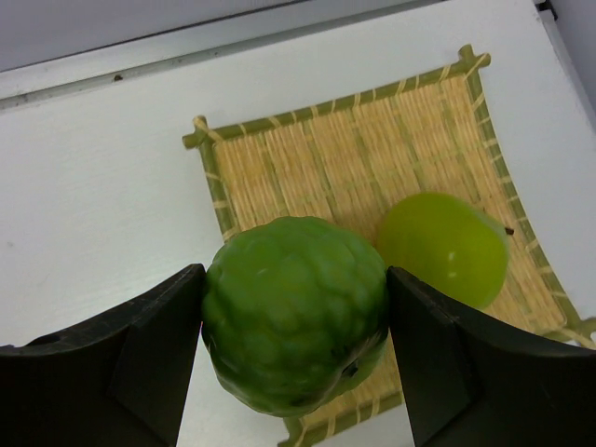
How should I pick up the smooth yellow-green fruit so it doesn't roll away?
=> Grip it gently from both sides
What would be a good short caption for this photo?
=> Gripper holding a green fruit
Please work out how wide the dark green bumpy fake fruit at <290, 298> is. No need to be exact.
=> ~6 cm.
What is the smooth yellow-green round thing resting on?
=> A woven mat
